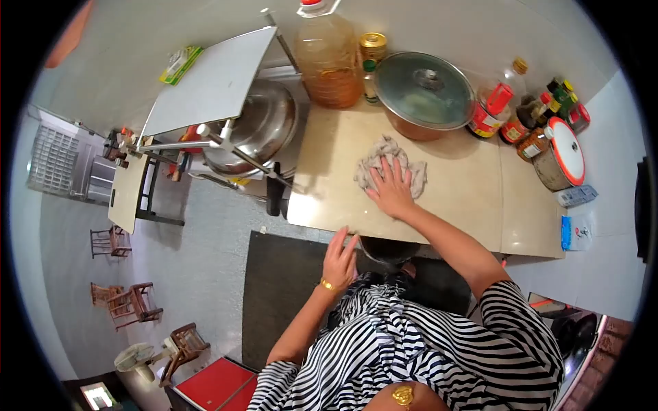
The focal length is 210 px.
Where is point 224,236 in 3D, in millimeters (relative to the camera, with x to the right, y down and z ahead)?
(-784, 202, 1399)

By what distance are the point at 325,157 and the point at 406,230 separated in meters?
0.28

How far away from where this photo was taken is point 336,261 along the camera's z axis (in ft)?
1.44

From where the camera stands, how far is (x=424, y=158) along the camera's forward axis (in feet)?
1.65

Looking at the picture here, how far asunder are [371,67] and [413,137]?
8.35 inches

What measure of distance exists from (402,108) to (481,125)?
23.1cm

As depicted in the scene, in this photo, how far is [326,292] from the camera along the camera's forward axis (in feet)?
1.43

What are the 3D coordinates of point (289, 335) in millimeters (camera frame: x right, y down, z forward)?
(-85, 256, 366)

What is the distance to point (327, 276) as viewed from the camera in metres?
0.45

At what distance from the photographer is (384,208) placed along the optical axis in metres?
0.47

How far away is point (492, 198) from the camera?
17.34 inches

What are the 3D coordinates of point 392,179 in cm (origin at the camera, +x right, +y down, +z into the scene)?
(14.9, -7.3, 49.0)

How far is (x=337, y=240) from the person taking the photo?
45.8 centimetres

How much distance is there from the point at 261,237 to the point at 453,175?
121.2 centimetres

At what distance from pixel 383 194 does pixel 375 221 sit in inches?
2.77

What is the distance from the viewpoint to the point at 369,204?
0.52 meters

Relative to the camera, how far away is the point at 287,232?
131.3cm

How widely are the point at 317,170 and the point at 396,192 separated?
21.5 centimetres
